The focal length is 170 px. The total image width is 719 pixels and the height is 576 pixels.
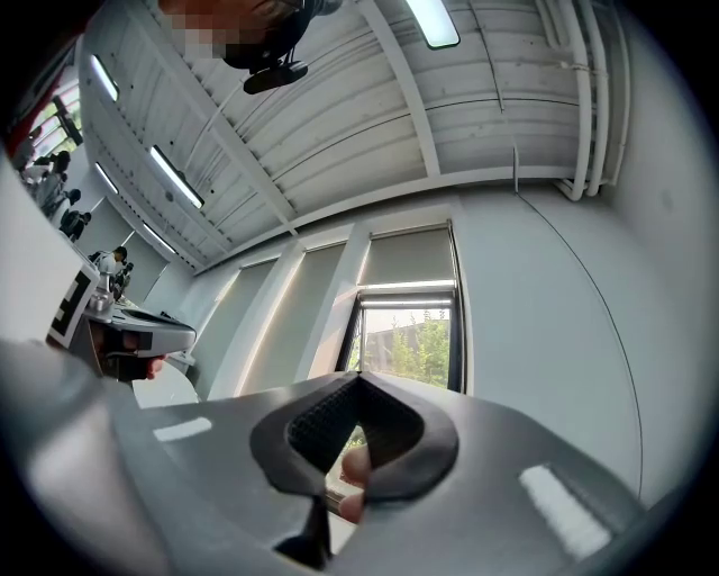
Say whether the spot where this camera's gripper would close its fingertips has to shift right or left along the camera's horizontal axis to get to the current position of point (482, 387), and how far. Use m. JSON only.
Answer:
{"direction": "right", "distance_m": 0.451}

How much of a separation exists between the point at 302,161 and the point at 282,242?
1.051 m

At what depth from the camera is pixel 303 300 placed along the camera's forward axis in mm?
1491

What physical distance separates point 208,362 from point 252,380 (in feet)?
4.045

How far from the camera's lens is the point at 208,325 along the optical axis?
2264 millimetres

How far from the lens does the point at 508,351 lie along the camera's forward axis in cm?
50.7

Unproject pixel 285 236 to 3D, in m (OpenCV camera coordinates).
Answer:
(-0.995, -0.717, 2.134)

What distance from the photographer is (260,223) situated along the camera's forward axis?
2214 millimetres

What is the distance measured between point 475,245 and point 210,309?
3677mm

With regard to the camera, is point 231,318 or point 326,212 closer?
point 326,212

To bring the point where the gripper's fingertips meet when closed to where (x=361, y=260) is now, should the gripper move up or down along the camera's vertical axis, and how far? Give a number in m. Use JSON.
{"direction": "up", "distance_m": 0.300}

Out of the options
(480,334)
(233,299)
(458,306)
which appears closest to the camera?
(480,334)

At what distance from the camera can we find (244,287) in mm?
2302

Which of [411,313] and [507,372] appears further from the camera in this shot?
[411,313]

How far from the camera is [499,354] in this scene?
1.699 feet

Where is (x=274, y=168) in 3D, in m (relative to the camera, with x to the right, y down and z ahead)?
(-0.910, -1.306, 1.481)

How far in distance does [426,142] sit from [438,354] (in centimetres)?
148.5

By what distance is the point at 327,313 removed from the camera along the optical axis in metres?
0.998

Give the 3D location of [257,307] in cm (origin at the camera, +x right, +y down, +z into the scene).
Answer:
(-97.7, 17.1, 148.6)

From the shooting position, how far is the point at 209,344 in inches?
75.92

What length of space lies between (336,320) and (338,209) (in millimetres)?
1113

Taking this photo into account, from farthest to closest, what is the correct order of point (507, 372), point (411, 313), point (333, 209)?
1. point (333, 209)
2. point (411, 313)
3. point (507, 372)

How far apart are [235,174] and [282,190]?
0.703 meters

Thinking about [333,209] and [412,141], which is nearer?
[412,141]

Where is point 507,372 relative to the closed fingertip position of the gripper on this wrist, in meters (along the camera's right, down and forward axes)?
(0.550, 0.252, 0.363)

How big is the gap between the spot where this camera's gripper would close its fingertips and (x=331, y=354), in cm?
97.3

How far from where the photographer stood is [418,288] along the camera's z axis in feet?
3.661
